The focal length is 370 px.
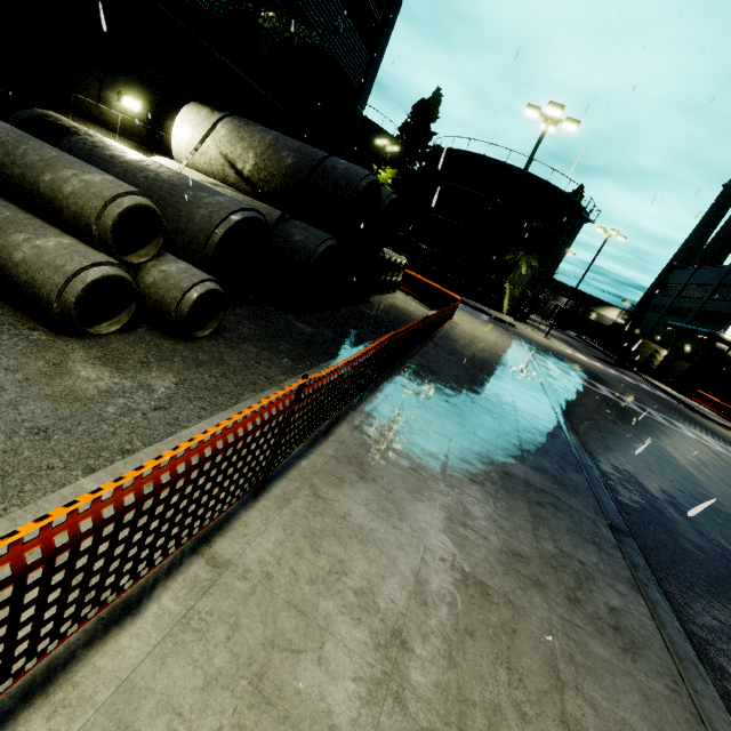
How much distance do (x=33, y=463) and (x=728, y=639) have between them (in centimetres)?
767

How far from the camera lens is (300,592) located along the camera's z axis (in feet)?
8.38

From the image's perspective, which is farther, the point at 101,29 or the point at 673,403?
the point at 673,403

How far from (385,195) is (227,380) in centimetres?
821

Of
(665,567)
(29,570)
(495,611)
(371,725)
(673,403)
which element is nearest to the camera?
(29,570)

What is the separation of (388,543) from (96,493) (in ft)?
8.30

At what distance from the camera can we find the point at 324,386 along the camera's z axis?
11.7 feet

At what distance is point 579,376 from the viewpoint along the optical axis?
20672 millimetres

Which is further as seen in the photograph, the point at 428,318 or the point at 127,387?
the point at 428,318

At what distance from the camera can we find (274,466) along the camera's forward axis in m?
3.52

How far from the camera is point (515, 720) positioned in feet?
7.78

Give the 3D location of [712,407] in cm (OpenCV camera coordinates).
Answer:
(3334, 401, 3516)

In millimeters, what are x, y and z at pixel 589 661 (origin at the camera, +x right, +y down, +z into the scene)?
(1857, 2452, 3023)

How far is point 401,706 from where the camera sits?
7.14 feet

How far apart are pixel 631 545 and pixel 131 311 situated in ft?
24.5

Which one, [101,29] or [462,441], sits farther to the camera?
[101,29]

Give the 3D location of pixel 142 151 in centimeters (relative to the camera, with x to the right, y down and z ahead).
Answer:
(-636, -610, 1041)

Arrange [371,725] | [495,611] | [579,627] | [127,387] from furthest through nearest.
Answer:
[127,387], [579,627], [495,611], [371,725]

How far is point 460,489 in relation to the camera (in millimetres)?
4574

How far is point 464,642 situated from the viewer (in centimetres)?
272

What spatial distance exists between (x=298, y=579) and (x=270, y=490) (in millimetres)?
858

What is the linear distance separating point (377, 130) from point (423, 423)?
42.6m

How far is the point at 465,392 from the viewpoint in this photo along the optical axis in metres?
8.28
